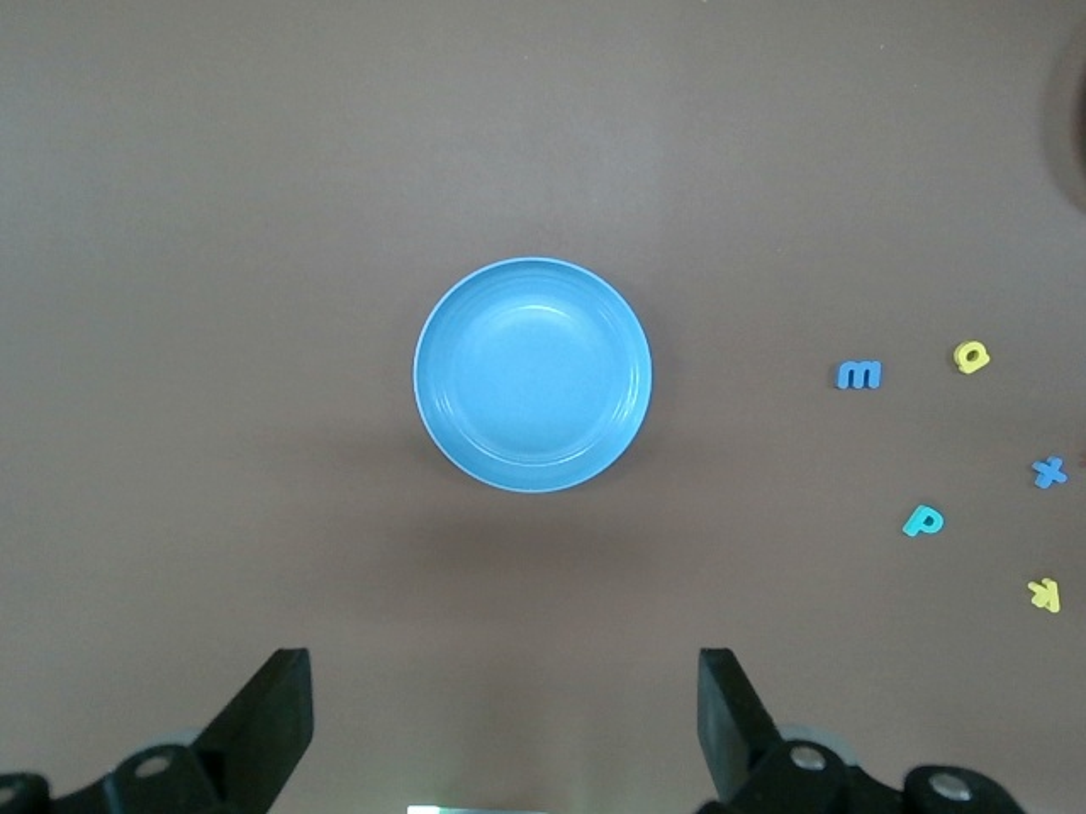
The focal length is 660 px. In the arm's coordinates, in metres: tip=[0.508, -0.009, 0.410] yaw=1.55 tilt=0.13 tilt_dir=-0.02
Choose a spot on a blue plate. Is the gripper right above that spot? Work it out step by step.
Blue plate: at (533, 365)
Where the gripper would land: (535, 382)
Offset right in the image ≈ -0.001 m
Offset up in the image ≈ 0.015 m
Image right, in the arm's axes = (cos(yaw), sin(yaw)) = (cos(1.55), sin(1.55)) = (0.021, 1.000)
Image up, in the arm's axes = (-sin(yaw), cos(yaw)) = (-1.000, 0.021)
Move = offset right · image right + offset up · image up = -0.001 · (0.021, 1.000) + 0.015 · (-1.000, 0.021) = (-0.015, -0.001) m
Goal = tip + move = (0.508, -0.009) + (-0.015, -0.001) = (0.493, -0.010) m
Distance to move = √((-0.015)² + (-0.001)²) = 0.015 m
Lined up (within 0.02 m)? 0.015 < 0.02, so yes
